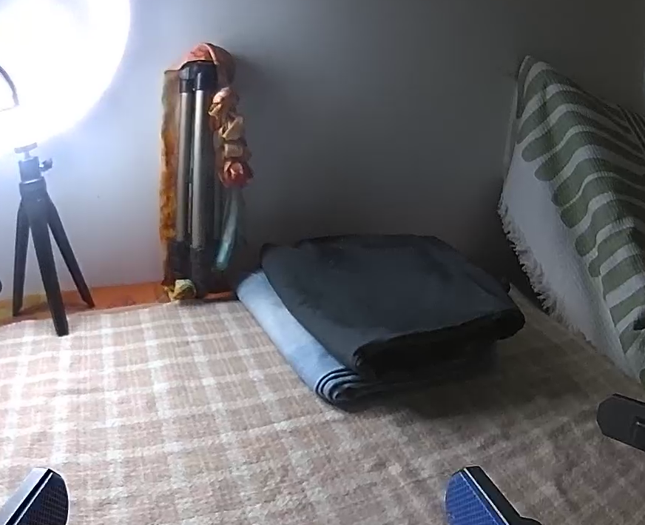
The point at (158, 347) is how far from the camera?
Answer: It's about 43.0 cm away.
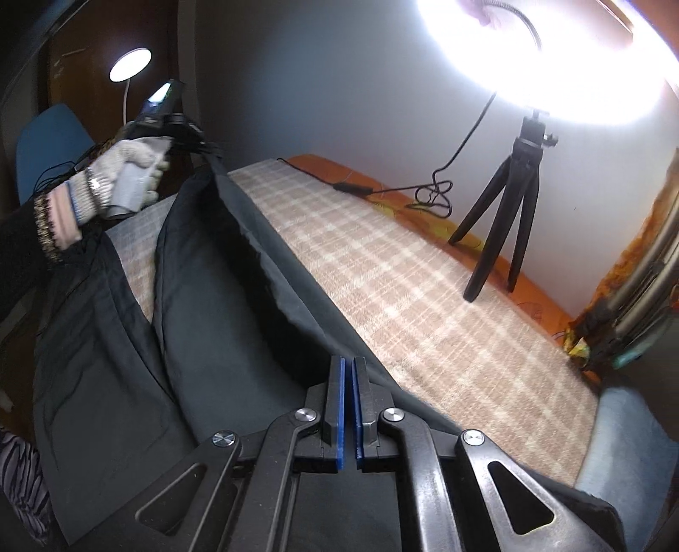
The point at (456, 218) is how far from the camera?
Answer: It's about 34.7 cm away.
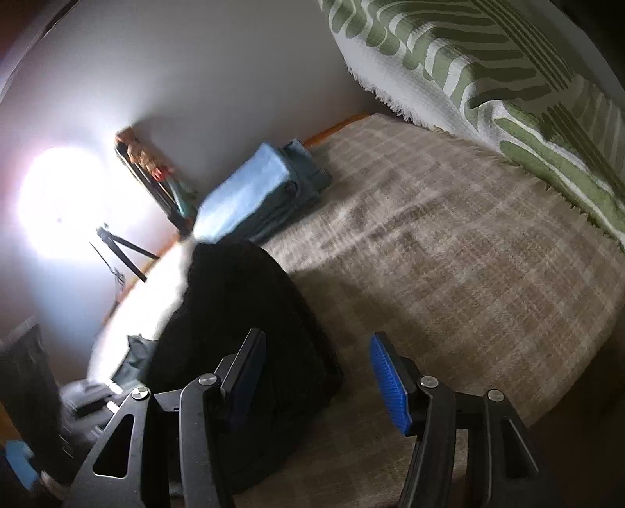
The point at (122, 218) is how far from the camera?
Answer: It's about 48.8 cm away.
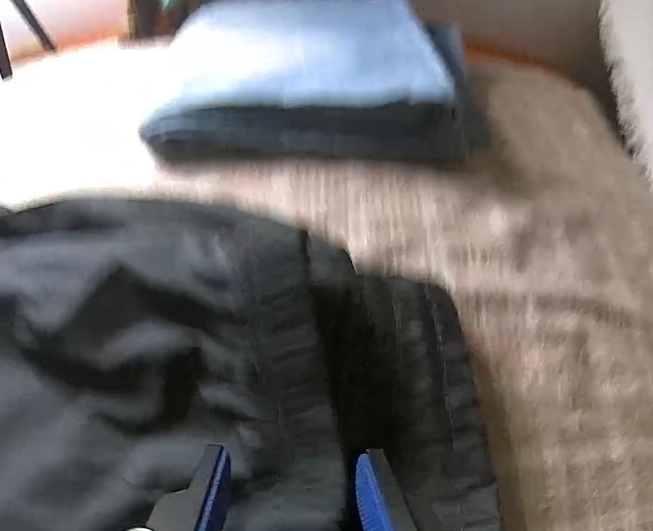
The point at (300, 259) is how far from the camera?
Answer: It's about 14.9 cm away.
